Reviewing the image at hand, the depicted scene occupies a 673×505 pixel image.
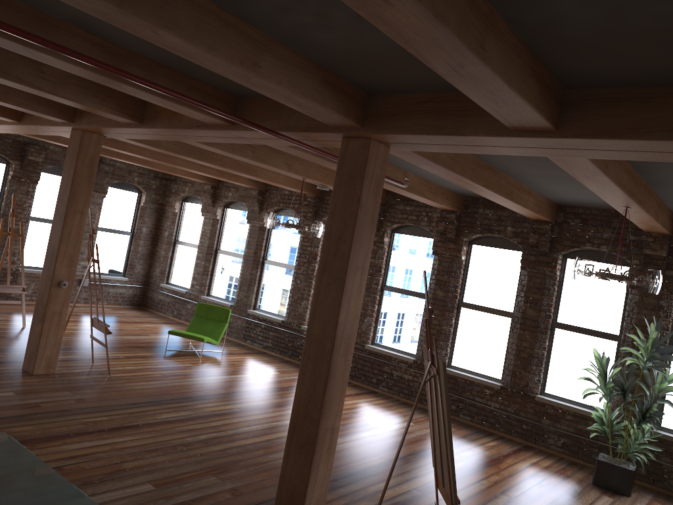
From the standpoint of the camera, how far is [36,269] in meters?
11.9

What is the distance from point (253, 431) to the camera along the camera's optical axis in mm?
6575

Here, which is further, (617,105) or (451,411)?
(451,411)

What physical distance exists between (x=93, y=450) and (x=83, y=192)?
133 inches

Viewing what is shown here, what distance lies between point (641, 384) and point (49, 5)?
739 cm

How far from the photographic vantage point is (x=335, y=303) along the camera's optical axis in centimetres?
453

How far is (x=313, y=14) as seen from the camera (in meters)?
3.13

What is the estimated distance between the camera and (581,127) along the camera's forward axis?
3474 millimetres

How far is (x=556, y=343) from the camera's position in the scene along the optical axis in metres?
8.25

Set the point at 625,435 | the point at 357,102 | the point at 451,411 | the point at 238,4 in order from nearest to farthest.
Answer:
the point at 238,4, the point at 357,102, the point at 625,435, the point at 451,411

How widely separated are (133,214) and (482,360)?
8.74 meters

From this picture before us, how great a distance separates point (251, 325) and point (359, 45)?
8.91 meters

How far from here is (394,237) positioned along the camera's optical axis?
10.2m

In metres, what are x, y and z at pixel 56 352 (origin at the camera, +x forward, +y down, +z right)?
(7.33, 1.60, -3.52)

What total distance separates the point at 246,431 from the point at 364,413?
221 centimetres

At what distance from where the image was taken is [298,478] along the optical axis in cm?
449

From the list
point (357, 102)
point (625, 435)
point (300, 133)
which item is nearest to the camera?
point (357, 102)

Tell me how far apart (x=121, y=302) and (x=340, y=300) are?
10294mm

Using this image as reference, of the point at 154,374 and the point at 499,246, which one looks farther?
the point at 499,246

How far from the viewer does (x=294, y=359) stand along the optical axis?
1085cm

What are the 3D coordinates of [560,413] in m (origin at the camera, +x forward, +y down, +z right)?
(7.92, 2.55, 3.04)

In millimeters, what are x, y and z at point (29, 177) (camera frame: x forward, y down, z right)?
(11446, -950, -6040)

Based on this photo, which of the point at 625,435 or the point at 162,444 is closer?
the point at 162,444
